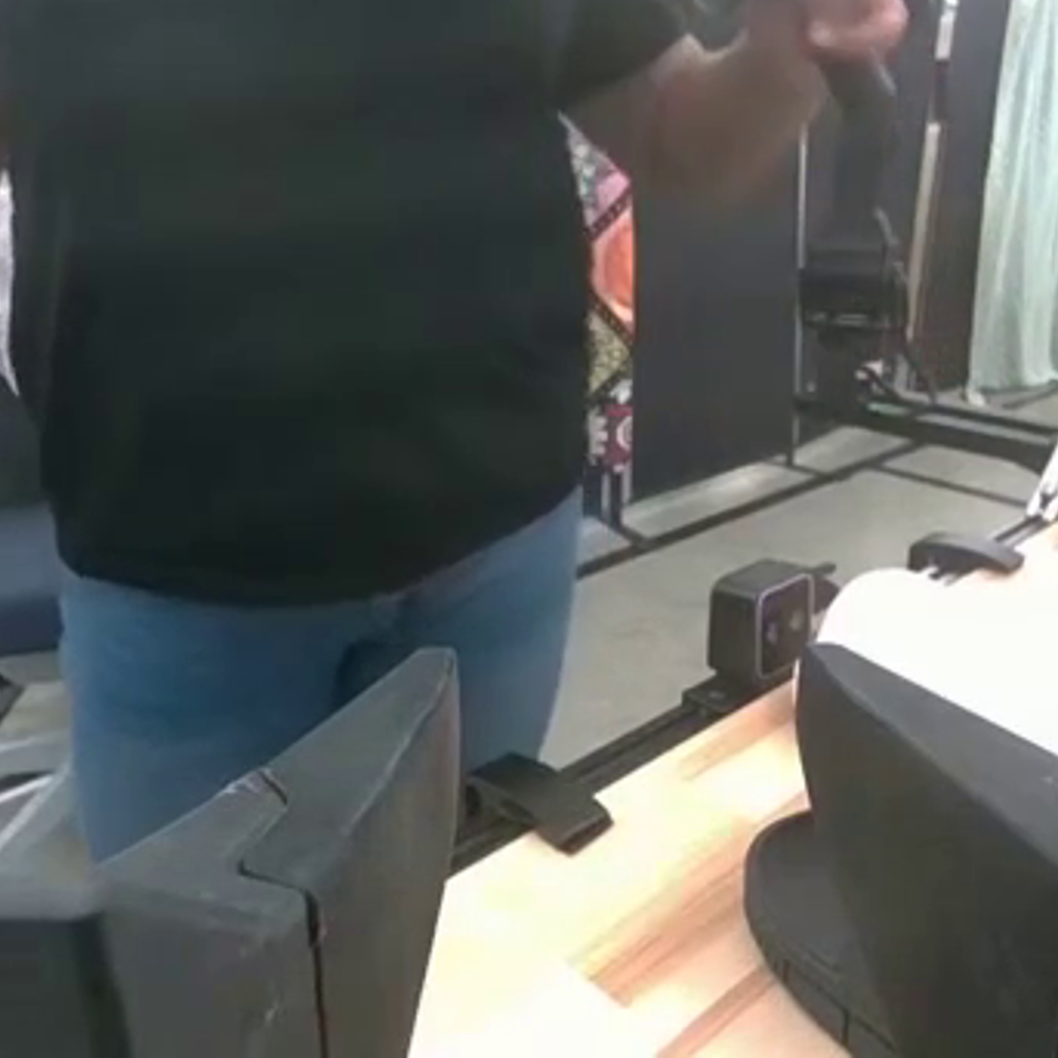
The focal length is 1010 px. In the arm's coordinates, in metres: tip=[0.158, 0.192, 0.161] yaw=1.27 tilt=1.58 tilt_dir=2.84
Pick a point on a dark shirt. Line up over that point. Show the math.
Dark shirt: at (303, 251)
Spot straight below the gripper: below the picture
Error right in the picture ≈ -0.128 m
Error up in the picture ≈ 0.405 m
Picture right, in the arm's axes = (cos(yaw), sin(yaw)) = (cos(1.27), sin(1.27)) = (0.296, 0.955)
Picture up, in the arm's axes = (-sin(yaw), cos(yaw)) = (-0.955, 0.296)
Move = error right × picture right + error up × picture up = -0.128 × (0.296, 0.955) + 0.405 × (-0.955, 0.296) = (-0.425, -0.002) m
New position = tip + move = (0.158, 0.192) + (-0.425, -0.002) = (-0.267, 0.190) m
Distance to move = √((-0.425)² + (-0.002)²) = 0.425 m
Lined up already (within 0.02 m)? 0.425 ≥ 0.02, so no
